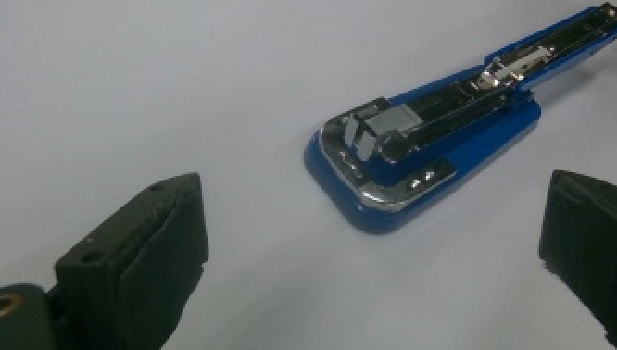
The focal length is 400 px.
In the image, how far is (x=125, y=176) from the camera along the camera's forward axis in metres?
0.176

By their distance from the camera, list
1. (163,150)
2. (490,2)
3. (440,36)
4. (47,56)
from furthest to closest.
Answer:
(490,2) > (440,36) > (47,56) > (163,150)

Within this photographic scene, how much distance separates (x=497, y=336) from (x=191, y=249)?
0.410ft

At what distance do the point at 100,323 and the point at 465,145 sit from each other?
0.171m

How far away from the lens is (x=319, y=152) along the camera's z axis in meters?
0.181

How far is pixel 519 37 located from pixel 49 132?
292mm

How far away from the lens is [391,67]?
23.9 cm

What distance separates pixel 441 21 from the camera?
274mm

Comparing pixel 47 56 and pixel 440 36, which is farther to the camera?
pixel 440 36

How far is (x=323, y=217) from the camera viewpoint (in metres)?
0.174

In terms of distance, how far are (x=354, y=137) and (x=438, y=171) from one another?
0.142 ft

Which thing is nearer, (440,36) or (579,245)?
(579,245)

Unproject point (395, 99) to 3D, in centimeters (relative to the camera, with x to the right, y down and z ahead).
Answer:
(4.5, -3.9, 20.6)

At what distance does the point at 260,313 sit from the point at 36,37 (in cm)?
19.0

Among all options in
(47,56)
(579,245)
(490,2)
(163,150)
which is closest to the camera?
(579,245)

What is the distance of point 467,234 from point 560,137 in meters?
0.097

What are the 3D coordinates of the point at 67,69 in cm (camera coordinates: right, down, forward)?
(-12.1, -5.3, 20.8)

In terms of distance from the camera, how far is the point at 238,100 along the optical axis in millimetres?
209

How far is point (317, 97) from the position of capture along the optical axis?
217mm

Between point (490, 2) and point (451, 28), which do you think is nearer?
point (451, 28)

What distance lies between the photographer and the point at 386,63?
0.241 metres

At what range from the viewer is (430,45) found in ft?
0.842

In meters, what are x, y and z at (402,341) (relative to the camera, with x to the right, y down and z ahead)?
(0.035, 0.061, 0.147)
